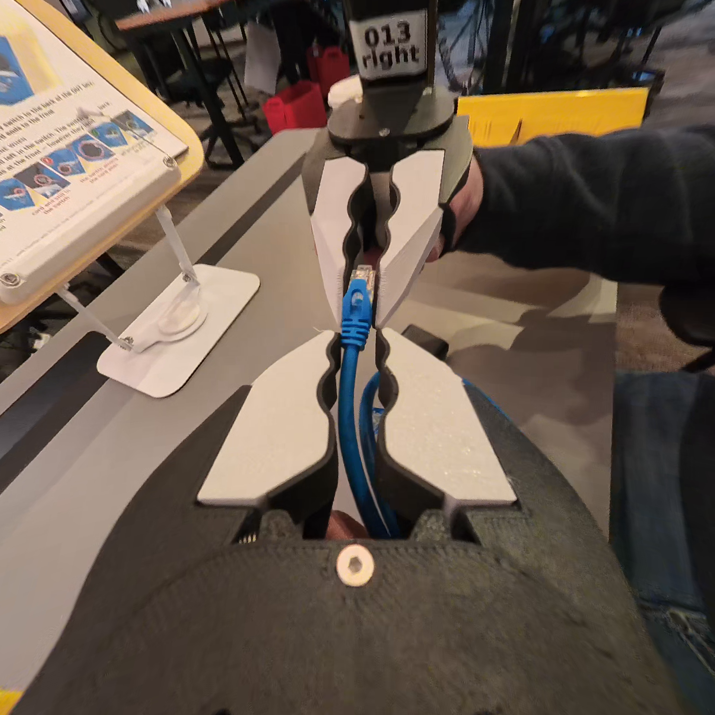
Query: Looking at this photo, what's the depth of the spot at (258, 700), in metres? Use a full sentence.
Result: Along the camera's viewing axis, the spot at (258, 700) is 0.037 metres out.
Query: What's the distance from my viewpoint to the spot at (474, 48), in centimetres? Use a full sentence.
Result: The z-distance from the camera to the spot at (474, 48) is 242.0 centimetres.
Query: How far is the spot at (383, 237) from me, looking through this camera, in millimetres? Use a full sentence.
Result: The distance from the camera to the spot at (383, 237) is 191 millimetres.
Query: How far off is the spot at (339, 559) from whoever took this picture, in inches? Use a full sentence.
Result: The spot at (339, 559) is at a depth of 2.0 inches.
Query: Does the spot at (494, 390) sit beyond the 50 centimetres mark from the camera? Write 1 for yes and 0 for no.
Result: 0
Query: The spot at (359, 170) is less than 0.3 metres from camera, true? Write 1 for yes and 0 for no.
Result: 1
